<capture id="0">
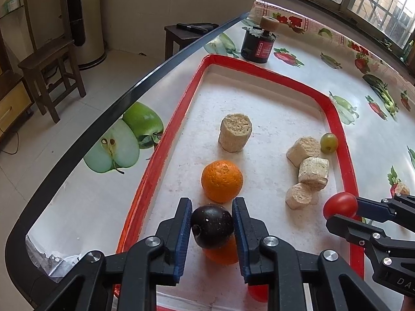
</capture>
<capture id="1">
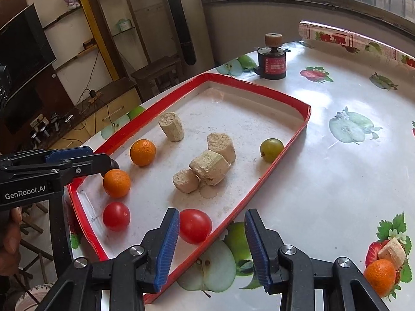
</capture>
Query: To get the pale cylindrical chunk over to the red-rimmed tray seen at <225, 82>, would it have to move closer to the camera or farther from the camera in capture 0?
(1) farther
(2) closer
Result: (1) farther
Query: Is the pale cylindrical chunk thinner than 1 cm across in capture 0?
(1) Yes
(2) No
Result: (2) No
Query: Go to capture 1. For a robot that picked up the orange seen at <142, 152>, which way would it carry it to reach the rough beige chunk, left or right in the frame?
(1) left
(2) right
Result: (2) right
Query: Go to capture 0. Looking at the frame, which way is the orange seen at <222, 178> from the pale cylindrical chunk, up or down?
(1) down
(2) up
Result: (1) down
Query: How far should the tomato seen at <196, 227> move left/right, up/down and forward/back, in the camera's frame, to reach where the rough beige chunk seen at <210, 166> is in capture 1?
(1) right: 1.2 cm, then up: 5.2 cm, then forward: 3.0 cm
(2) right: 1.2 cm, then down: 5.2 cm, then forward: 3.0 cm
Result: (1) right: 1.2 cm, then up: 5.2 cm, then forward: 3.0 cm
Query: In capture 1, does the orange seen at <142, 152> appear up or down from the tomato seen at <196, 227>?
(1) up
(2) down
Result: (1) up
